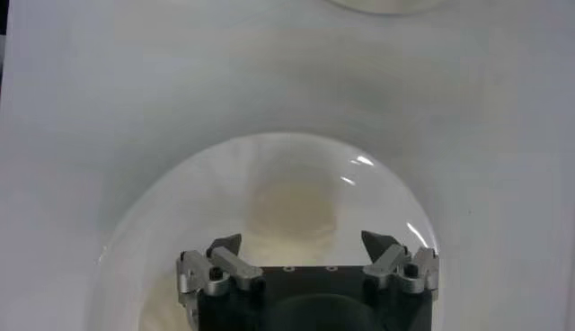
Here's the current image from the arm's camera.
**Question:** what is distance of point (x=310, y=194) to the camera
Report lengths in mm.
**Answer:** 268 mm

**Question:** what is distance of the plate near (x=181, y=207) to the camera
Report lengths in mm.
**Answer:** 246 mm

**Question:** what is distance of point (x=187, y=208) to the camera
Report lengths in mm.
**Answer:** 248 mm

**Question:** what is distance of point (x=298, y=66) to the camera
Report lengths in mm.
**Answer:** 271 mm

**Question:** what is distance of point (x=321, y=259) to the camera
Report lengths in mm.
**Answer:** 274 mm

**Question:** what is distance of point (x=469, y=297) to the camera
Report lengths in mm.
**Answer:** 312 mm

